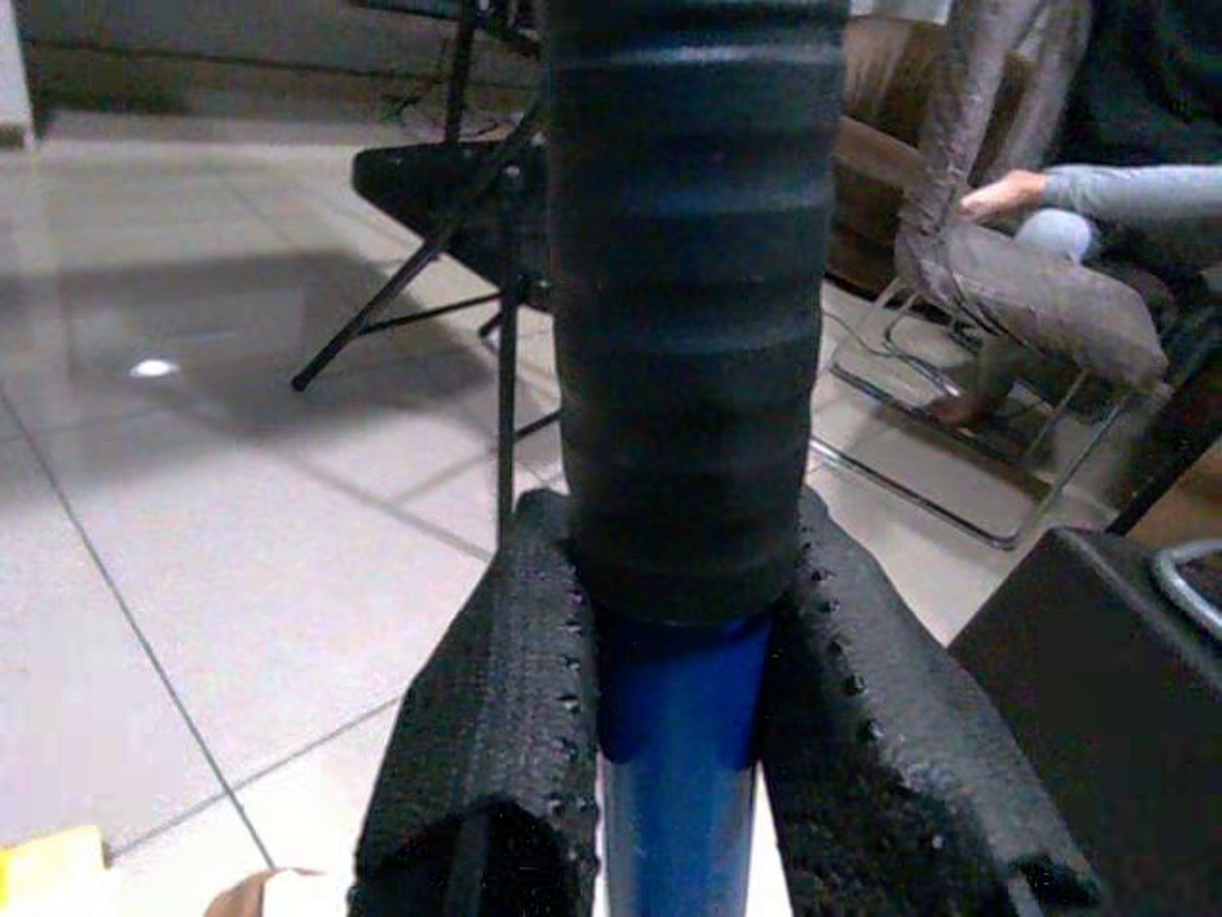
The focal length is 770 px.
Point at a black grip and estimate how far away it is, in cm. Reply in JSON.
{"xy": [694, 106], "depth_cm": 5.5}
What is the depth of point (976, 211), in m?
1.455
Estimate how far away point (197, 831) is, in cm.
62.8
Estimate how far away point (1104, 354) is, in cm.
113.0
